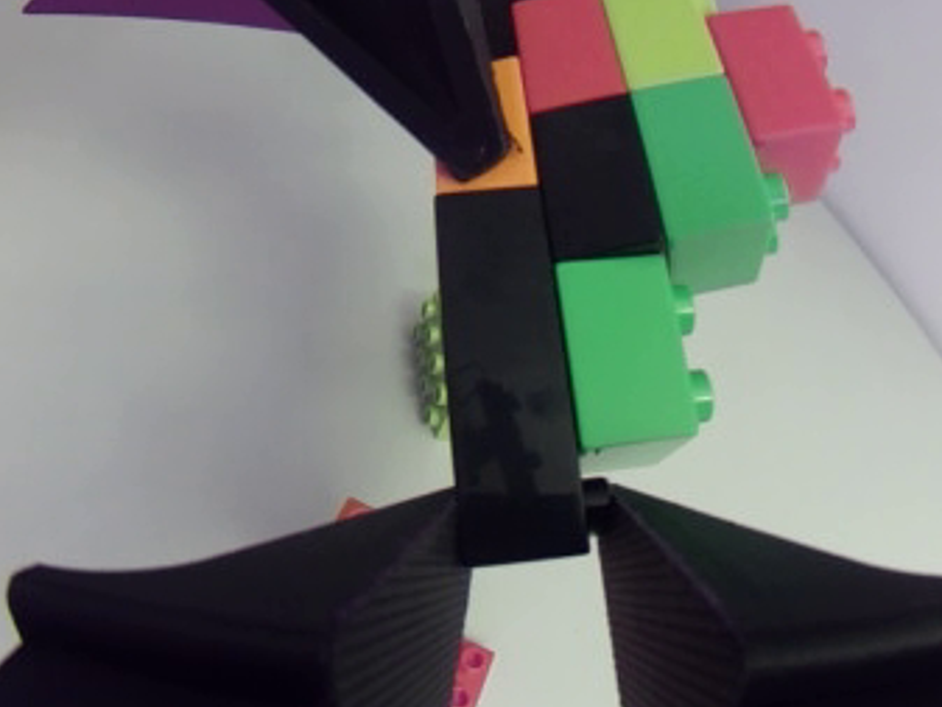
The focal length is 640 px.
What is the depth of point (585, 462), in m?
0.123
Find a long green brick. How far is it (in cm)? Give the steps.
Position in the image: (641, 395)
Endpoints: (568, 367), (684, 350)
Size in pixels = sqrt((684 - 568)**2 + (367 - 350)**2) = 117 px
Real size ~ 2.2 cm
Distance = focal length * real size / size in pixels = 640 * 2.2 / 117 = 12.0 cm
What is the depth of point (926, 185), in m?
0.612
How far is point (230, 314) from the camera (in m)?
0.269
